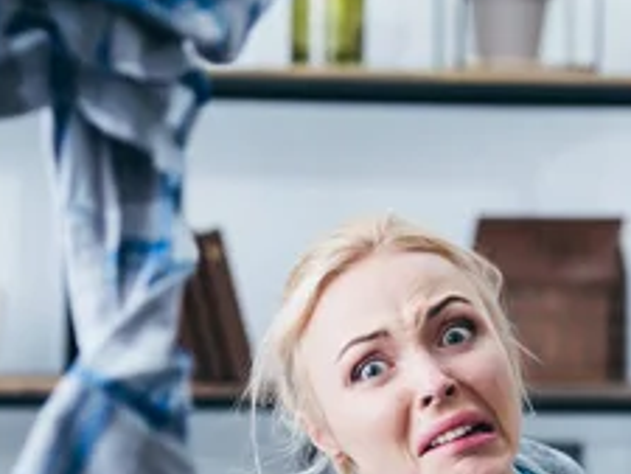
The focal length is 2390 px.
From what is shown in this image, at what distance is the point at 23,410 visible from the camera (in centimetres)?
381

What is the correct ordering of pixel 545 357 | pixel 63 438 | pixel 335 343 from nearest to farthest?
pixel 63 438, pixel 335 343, pixel 545 357

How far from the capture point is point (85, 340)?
1522mm

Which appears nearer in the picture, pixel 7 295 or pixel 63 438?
pixel 63 438

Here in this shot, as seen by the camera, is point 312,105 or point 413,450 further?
point 312,105

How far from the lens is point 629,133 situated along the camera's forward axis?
4.04m

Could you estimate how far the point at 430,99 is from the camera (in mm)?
3650

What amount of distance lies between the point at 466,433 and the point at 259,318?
219cm

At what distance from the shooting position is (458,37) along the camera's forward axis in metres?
3.82

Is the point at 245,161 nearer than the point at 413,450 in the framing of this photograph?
No

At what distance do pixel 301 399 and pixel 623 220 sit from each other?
6.86 ft

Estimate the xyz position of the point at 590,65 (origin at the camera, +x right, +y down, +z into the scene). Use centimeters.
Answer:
(43, -27, 377)

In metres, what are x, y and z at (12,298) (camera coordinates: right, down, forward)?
(-0.49, 0.10, 3.88)

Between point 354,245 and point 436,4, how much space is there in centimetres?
223

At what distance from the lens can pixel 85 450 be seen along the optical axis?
4.88ft

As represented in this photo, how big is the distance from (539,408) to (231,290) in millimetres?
502

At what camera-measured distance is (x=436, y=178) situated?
13.1ft

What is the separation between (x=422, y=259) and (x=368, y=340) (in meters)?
0.09

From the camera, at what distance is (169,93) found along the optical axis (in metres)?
1.57

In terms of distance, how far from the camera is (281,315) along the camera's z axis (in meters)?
1.82

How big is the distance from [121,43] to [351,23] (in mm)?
2203

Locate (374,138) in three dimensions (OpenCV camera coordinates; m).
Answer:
(0.10, -0.16, 3.98)

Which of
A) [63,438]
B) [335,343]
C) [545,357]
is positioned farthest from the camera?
[545,357]
